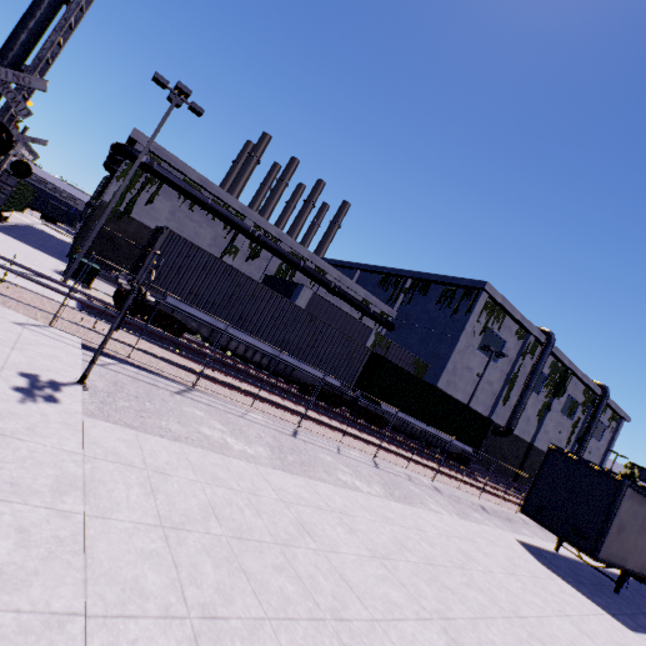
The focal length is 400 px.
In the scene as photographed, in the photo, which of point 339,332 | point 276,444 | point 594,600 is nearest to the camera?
point 276,444

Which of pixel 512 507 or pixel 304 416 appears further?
pixel 512 507

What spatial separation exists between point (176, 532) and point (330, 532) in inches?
123

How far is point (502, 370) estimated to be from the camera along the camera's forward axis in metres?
42.9

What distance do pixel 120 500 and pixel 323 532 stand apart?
3.47 meters

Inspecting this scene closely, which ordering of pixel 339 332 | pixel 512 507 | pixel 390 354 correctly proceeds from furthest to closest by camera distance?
1. pixel 390 354
2. pixel 512 507
3. pixel 339 332

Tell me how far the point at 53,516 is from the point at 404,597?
16.3ft

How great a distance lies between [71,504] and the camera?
4.25 m

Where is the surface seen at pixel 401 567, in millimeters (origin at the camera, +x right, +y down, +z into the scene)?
(1366, 4241, 7191)

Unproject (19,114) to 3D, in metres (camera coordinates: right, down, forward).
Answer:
(-6.16, -4.24, 7.81)

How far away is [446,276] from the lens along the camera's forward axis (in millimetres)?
41014

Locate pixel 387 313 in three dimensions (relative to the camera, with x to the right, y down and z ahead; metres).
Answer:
(7.26, -1.21, 44.88)

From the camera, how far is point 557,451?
15.4 metres

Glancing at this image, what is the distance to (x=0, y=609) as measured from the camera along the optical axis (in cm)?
286

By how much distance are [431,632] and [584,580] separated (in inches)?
495

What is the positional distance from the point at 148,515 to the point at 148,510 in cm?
10

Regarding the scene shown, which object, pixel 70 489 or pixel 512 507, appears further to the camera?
pixel 512 507

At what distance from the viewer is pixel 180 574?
4.12 meters

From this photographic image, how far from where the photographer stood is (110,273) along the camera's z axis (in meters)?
29.7

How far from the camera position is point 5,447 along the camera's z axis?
14.9ft

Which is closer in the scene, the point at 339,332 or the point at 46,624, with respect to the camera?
the point at 46,624

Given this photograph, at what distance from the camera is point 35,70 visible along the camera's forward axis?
7.90m

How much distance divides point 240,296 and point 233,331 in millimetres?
1599
